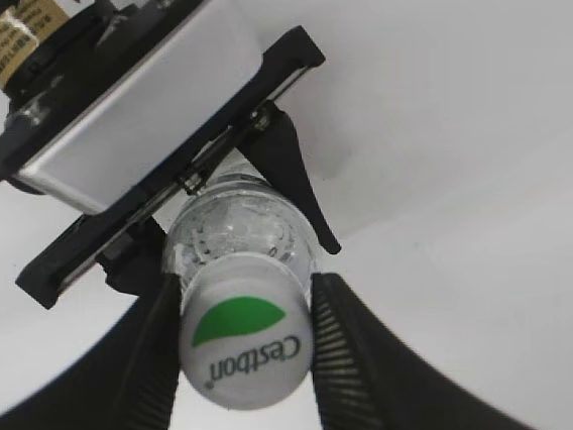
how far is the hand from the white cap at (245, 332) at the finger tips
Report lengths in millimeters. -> Something like 18 mm.
